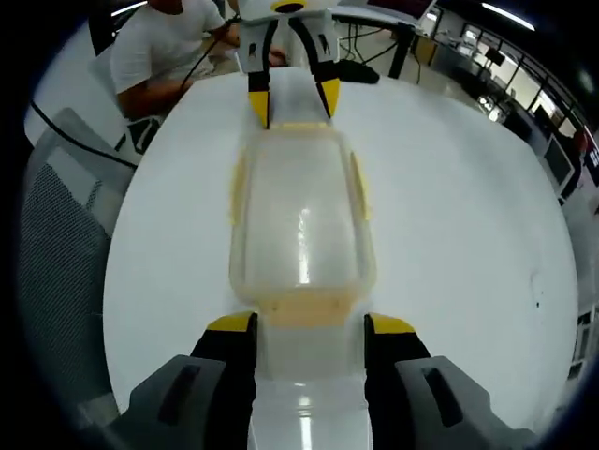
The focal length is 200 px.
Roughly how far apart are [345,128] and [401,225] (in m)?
0.133

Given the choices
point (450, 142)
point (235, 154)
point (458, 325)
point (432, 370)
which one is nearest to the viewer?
point (432, 370)

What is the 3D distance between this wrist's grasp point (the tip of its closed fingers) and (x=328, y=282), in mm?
21

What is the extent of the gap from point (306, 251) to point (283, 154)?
0.344 feet

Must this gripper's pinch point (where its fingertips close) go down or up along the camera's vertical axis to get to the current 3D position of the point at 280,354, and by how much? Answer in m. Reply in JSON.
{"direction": "down", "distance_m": 0.034}

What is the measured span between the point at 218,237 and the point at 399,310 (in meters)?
0.158

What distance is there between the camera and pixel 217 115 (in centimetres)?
22.5

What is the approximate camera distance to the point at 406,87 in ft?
0.982

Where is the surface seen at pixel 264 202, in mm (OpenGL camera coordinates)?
(-37, 22, -167)

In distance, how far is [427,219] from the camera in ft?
0.550

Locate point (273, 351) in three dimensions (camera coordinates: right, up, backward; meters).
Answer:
(-0.023, -0.087, -0.120)

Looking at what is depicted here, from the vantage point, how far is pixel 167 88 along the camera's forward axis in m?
0.331

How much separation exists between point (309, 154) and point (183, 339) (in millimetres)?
207

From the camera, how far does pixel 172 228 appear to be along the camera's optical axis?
156mm

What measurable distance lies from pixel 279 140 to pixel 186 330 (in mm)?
205

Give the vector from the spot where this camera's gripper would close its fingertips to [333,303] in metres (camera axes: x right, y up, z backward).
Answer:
(0.008, 0.001, -0.007)

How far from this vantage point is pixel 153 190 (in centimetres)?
17.3

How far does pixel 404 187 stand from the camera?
182 millimetres

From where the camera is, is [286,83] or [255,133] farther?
[286,83]

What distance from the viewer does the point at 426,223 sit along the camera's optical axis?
16.6 centimetres

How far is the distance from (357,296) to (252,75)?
0.225 meters

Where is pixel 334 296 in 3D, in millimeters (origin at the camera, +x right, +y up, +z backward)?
(20, -49, -137)

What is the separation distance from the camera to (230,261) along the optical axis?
0.146 meters

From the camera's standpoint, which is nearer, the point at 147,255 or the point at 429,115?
the point at 147,255

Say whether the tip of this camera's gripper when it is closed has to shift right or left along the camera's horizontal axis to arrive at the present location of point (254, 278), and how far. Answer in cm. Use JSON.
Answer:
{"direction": "left", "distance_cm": 5.1}

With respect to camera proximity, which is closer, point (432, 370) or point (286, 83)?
point (432, 370)

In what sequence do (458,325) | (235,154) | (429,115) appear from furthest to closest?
(429,115), (235,154), (458,325)
